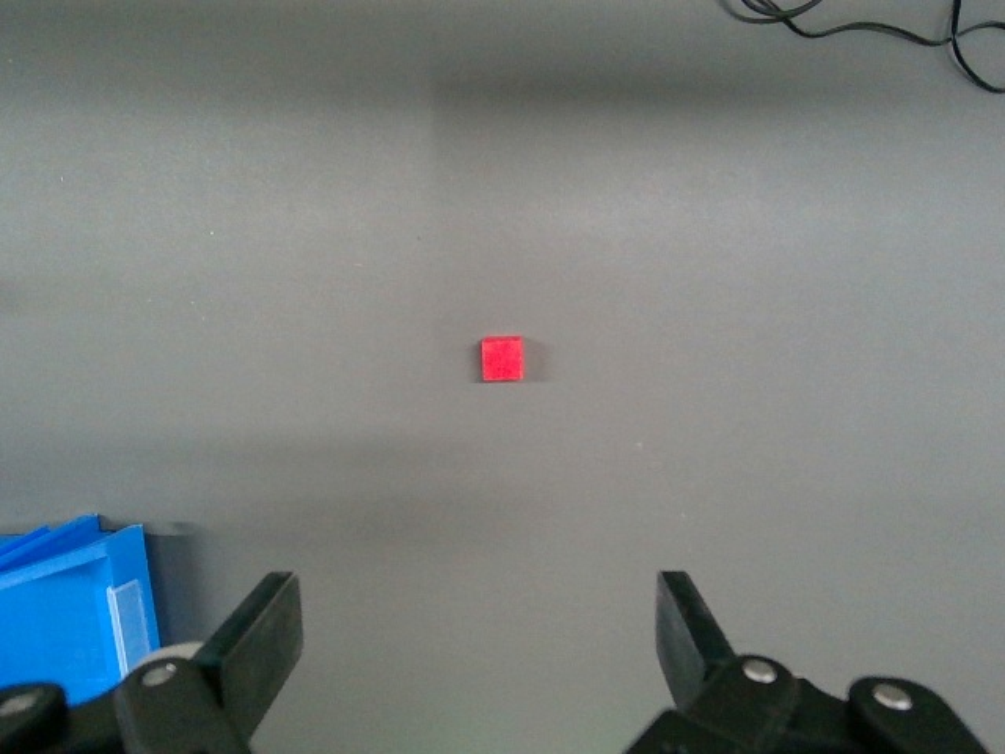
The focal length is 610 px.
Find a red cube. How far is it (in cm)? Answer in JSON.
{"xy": [500, 349], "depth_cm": 56.6}
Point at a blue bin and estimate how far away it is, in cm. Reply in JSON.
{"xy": [79, 624], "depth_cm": 63.9}
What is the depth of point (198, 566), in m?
0.632
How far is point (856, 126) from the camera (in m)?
0.544
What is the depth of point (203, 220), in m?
0.572
